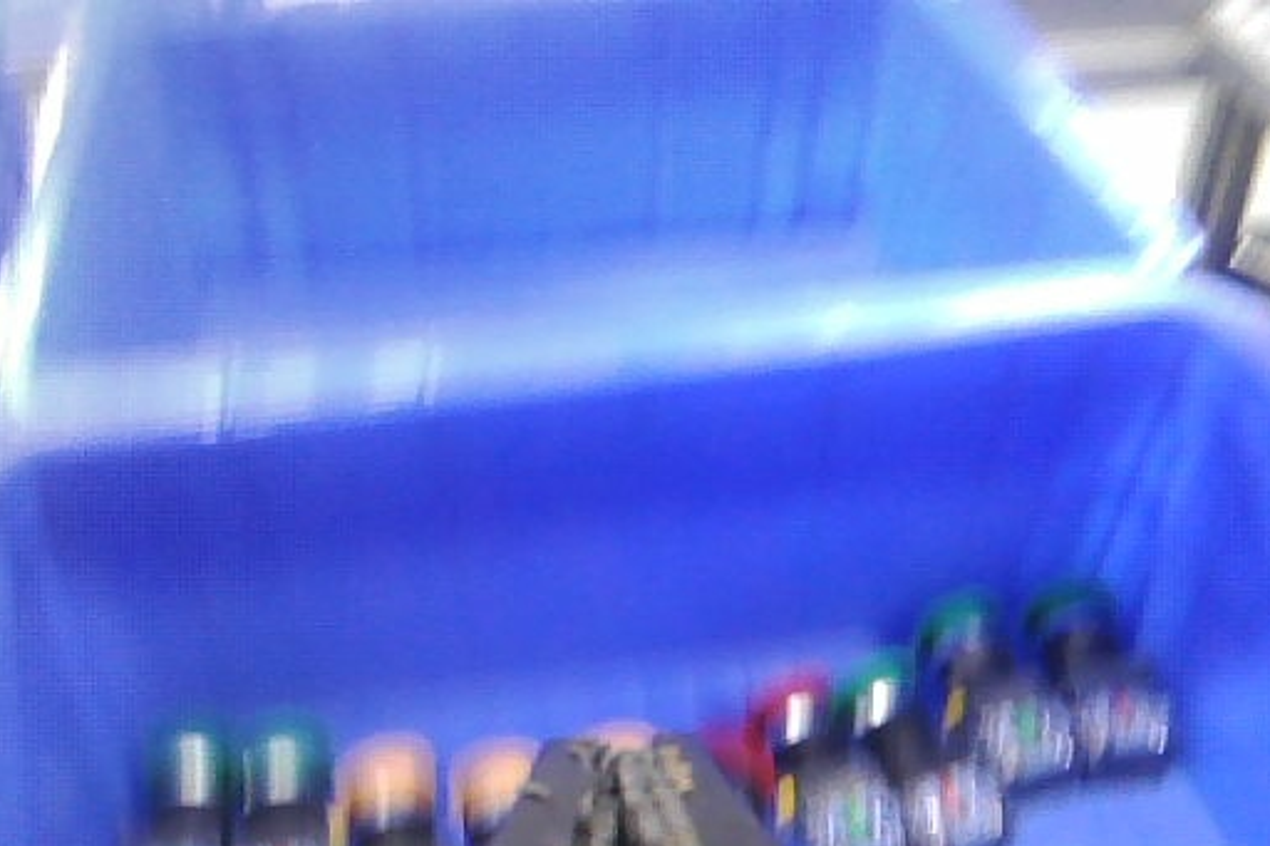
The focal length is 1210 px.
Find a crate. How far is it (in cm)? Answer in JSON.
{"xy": [291, 184], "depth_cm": 67.9}
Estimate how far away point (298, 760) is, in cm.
44.6
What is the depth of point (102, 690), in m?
0.43
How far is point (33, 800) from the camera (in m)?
0.37
